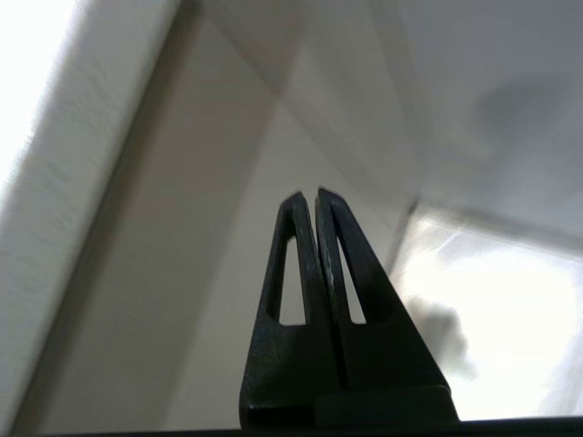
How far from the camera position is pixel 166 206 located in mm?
255

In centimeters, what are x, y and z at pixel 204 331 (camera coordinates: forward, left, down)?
(32.7, 7.5, 9.5)

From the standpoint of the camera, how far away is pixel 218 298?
0.331m

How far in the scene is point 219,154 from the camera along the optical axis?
0.283 m

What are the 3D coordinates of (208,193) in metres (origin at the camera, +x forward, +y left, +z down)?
(0.285, 0.061, -0.018)

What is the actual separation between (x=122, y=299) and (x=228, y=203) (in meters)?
0.107

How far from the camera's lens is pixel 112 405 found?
266 millimetres

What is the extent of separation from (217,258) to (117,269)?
9.3 centimetres

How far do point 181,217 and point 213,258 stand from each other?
2.14 inches

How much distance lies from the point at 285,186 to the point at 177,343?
0.167 meters

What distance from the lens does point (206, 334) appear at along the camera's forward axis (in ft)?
1.090

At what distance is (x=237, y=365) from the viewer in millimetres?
389

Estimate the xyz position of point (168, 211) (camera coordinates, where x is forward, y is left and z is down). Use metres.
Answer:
(0.258, 0.082, -0.005)

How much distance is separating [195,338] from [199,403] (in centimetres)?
8.0

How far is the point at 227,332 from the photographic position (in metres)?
0.359

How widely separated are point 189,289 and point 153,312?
0.109ft

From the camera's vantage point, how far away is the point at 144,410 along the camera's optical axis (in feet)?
0.974

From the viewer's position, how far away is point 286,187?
14.69 inches
